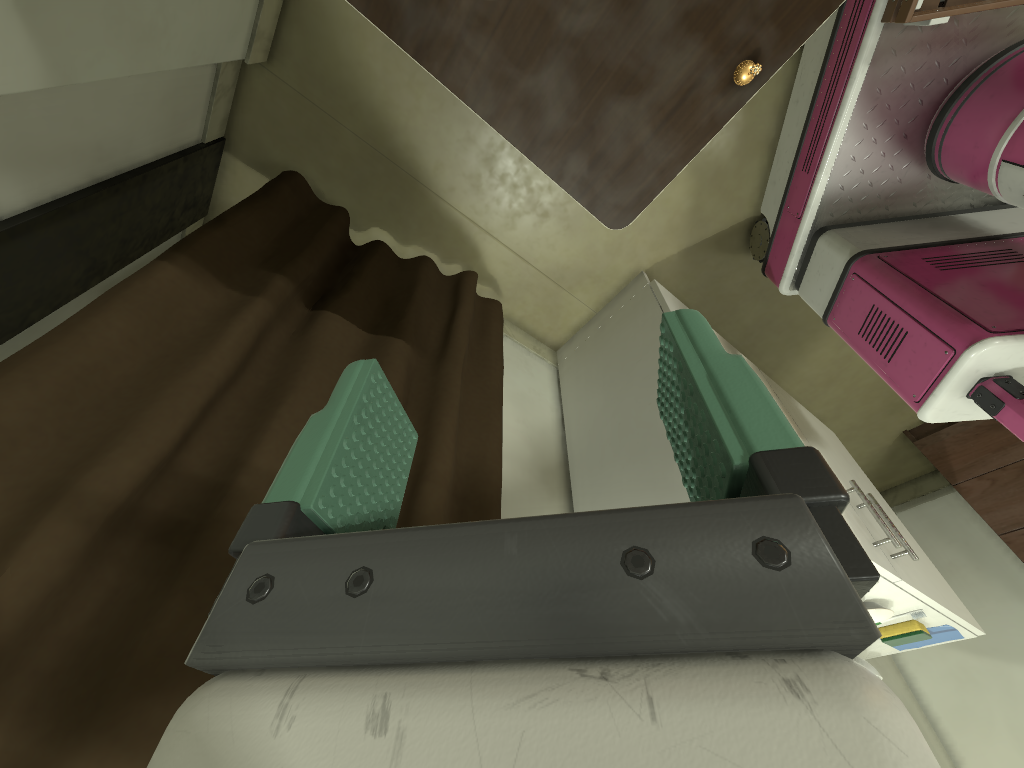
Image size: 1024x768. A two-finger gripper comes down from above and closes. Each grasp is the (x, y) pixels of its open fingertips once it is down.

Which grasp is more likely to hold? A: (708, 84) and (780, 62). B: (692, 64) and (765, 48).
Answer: A

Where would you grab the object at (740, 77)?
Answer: [[720, 80], [767, 65]]

